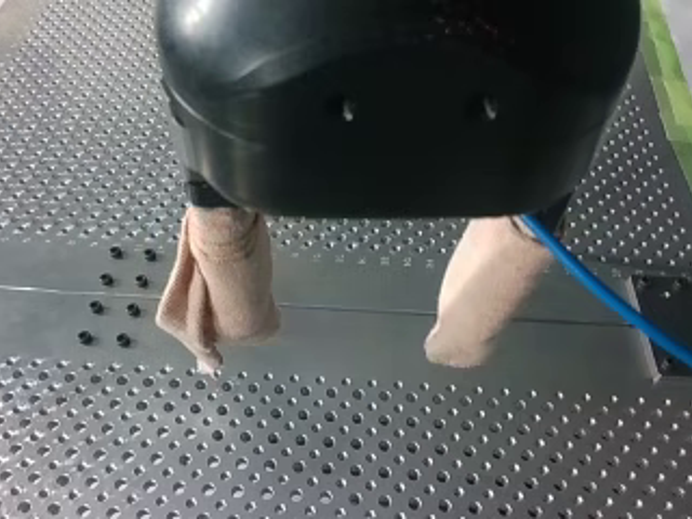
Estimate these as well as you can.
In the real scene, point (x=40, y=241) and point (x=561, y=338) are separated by 45.5 centimetres, point to point.
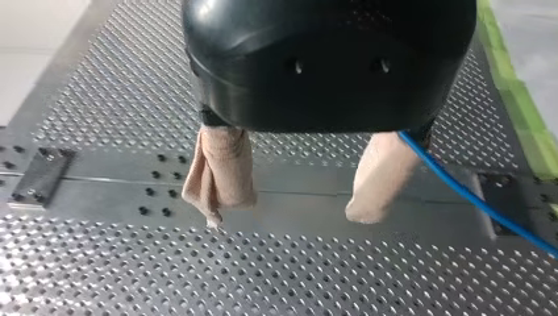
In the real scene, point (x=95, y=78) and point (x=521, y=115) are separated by 70.8 centimetres, point to point.
